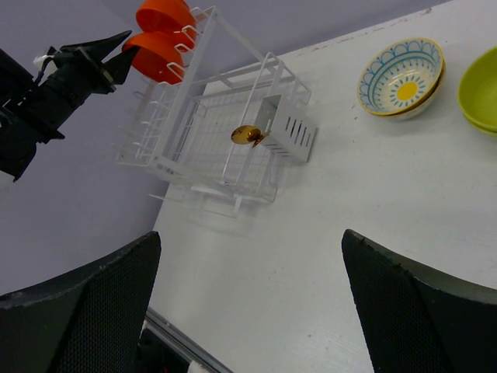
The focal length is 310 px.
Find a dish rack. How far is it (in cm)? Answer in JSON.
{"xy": [183, 123], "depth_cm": 96.2}
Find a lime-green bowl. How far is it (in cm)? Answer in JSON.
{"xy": [477, 96], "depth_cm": 37.6}
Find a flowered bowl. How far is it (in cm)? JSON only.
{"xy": [399, 78], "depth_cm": 48.3}
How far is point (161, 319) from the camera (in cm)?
72.5
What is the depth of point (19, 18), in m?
0.682
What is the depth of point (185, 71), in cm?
52.3
